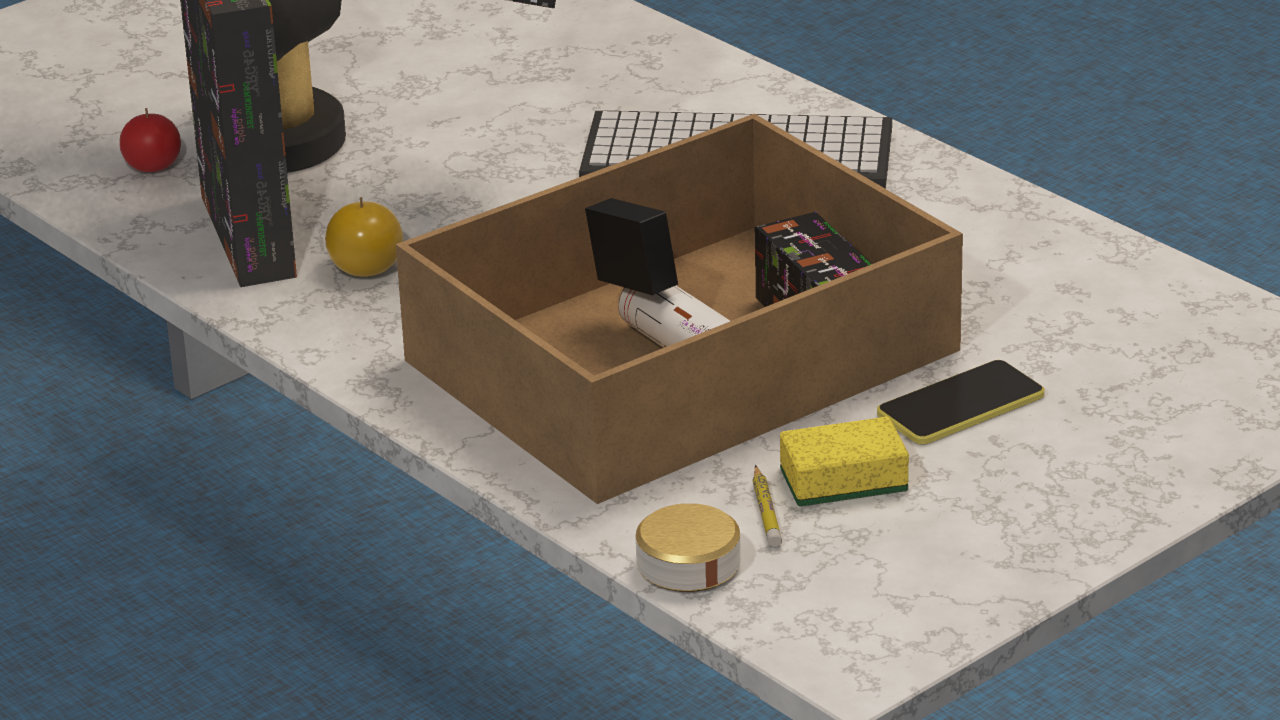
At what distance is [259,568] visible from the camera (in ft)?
14.39

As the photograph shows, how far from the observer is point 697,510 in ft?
9.22

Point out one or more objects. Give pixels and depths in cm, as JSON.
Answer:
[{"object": "marker", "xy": [766, 508], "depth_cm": 285.2}, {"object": "box", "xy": [240, 134], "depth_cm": 314.0}]

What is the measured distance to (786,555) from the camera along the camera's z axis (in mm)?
2813

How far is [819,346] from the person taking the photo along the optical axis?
297.0 centimetres

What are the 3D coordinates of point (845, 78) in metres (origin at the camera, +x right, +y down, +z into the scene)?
(0.331, -0.453, 5.534)

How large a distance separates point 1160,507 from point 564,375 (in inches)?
19.98

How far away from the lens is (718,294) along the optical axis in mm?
3176

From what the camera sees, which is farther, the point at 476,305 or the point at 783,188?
the point at 783,188

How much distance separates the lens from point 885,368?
119.38 inches

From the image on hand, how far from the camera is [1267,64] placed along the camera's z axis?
553.1cm

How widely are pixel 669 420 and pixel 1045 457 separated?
324mm

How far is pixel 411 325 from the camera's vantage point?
120.55 inches

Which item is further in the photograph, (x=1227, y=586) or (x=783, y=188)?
(x=1227, y=586)

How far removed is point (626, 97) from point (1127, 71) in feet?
7.07

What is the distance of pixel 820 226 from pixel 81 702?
1.44 m

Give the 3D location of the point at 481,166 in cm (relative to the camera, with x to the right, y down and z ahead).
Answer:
(-15.7, -19.2, 341.3)
